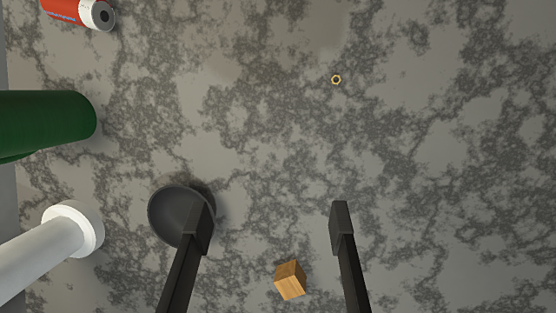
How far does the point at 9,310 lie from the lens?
5.143ft

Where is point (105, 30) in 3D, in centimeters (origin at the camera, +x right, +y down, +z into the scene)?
(-19.8, -14.4, 28.2)

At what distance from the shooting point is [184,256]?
11.3 cm

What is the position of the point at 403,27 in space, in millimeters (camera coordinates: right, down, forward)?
(128, -131, 250)

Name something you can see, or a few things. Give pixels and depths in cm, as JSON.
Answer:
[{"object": "battery", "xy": [82, 13], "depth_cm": 26.1}, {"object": "cube", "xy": [290, 280], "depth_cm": 31.5}, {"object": "bowl", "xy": [173, 211], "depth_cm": 34.6}, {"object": "mug", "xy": [42, 121], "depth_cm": 26.2}]

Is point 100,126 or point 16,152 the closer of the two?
point 16,152

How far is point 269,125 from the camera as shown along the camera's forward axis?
0.975 ft

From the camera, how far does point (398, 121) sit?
275 mm

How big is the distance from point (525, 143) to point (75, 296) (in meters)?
0.688

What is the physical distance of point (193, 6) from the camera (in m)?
0.274

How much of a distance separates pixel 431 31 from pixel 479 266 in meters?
0.286

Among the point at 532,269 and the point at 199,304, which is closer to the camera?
the point at 532,269

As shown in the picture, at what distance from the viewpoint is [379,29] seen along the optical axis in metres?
0.254

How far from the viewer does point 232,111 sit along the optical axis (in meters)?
0.299

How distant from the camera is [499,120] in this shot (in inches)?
10.25

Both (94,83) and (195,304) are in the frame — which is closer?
(94,83)

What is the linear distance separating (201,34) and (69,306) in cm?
51.7

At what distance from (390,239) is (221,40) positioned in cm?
31.8
